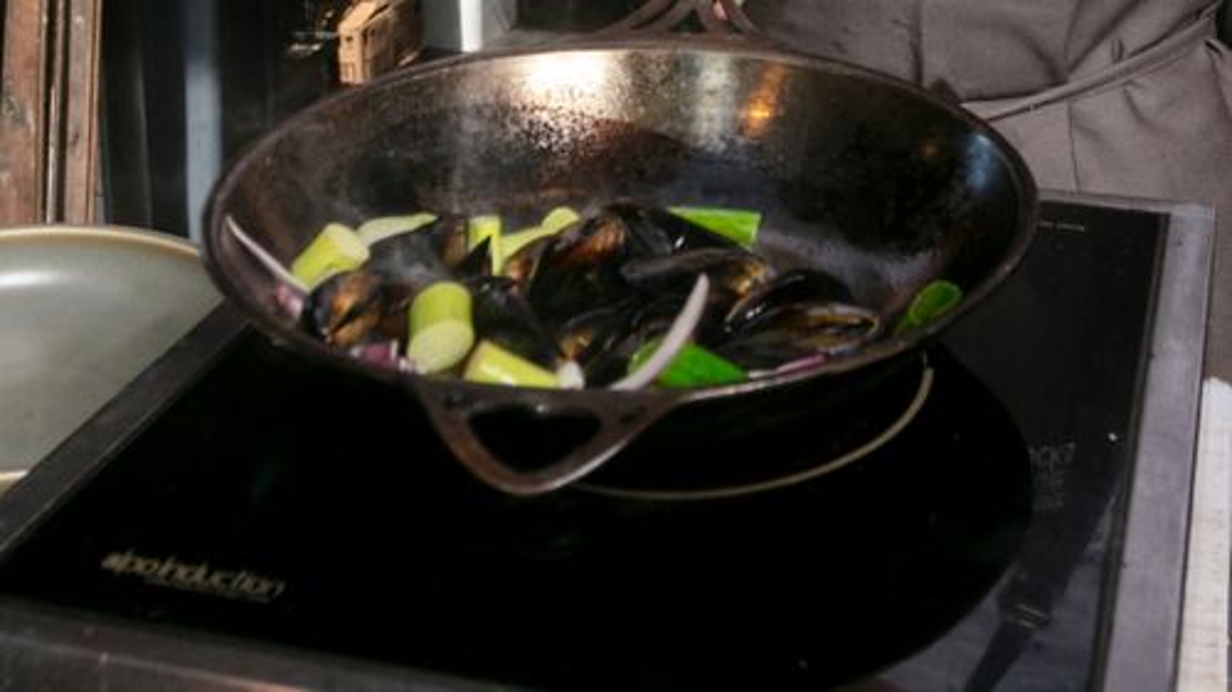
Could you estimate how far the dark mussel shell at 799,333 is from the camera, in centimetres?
90.9 centimetres, roughly.
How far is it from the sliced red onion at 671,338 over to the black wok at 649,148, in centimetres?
23.1 centimetres or so.
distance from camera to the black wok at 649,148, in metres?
Roughly 1.061 metres.
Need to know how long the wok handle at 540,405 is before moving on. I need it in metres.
Best guess, 0.076 metres.
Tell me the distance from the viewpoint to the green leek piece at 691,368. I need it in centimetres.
The depth is 87.0 centimetres.
